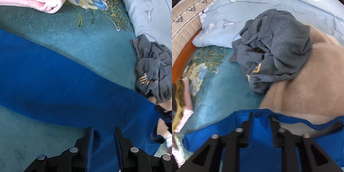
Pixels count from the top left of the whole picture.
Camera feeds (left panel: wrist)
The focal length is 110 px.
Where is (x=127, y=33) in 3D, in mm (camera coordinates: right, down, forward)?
(151, -212, 355)

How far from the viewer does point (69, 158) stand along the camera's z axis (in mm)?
62

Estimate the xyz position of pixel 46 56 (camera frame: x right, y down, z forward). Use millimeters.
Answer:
(-67, -52, 168)

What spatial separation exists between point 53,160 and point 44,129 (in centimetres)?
9.9

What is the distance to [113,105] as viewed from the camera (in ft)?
0.745

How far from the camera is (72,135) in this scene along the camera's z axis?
0.181m

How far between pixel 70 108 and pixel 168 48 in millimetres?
678

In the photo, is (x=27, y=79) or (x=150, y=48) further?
(x=150, y=48)

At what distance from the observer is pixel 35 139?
143 mm

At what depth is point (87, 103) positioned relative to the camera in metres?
0.204

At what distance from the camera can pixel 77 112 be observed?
18.8 centimetres

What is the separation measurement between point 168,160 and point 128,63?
0.313 metres

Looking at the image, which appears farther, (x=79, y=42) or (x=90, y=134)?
(x=79, y=42)

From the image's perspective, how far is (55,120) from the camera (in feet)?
0.536

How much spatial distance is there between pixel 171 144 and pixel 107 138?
631mm

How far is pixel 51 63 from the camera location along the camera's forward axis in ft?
0.570

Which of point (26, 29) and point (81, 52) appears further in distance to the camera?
point (81, 52)
